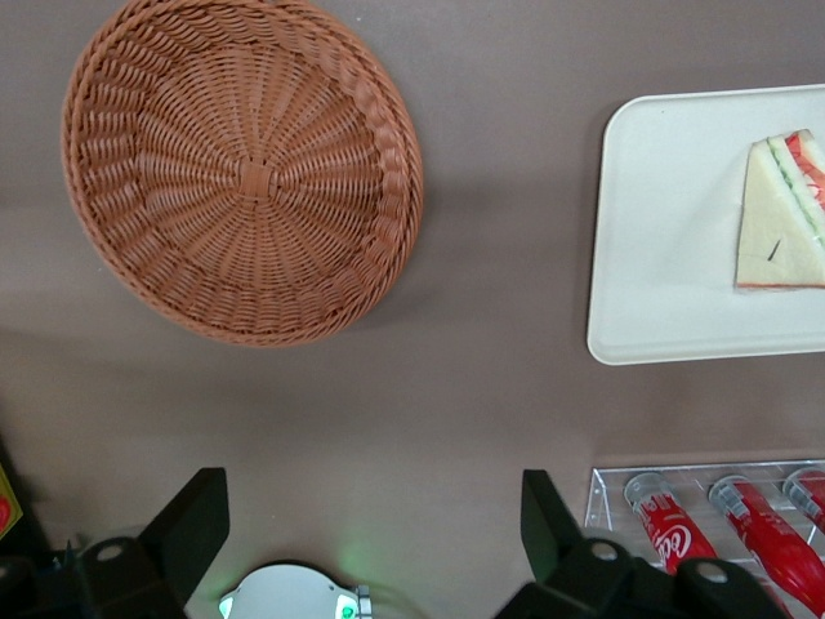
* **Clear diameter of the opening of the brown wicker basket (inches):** 10.8 inches
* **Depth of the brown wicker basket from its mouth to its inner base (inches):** 1.7 inches
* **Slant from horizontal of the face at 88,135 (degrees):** 58°
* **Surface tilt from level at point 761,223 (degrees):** 86°
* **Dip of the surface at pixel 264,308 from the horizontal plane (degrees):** 57°
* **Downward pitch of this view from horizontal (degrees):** 66°
